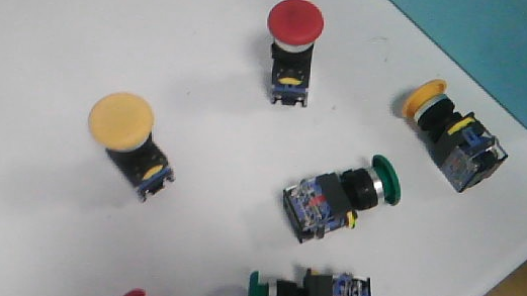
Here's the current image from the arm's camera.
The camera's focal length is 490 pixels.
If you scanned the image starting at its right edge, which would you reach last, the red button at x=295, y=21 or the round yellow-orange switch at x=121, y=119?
the round yellow-orange switch
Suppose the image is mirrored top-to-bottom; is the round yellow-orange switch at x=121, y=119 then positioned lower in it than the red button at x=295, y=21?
no
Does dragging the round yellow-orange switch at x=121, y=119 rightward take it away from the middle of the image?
no
